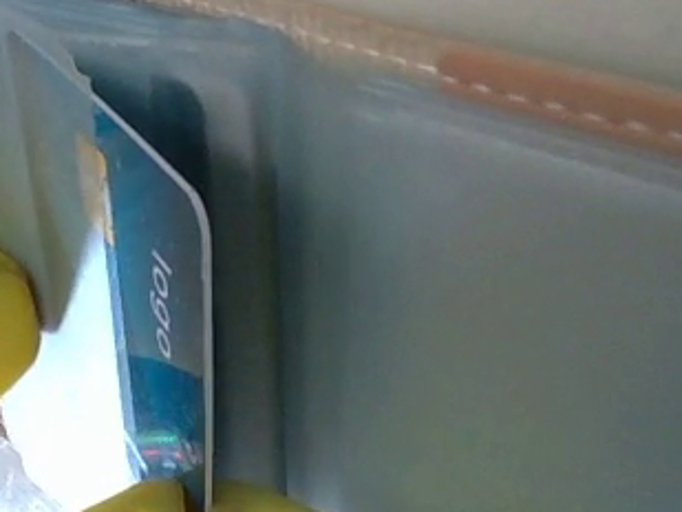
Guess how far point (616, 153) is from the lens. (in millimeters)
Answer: Roughly 72 mm from the viewpoint.
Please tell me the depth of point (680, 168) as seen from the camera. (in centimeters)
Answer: Roughly 6.9 cm.
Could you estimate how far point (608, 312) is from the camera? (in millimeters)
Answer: Its depth is about 78 mm.
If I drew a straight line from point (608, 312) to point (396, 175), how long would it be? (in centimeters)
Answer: Somewhere around 2.2 cm.
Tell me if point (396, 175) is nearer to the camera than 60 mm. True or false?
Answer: false
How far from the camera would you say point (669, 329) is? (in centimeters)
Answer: Close to 7.5 cm.
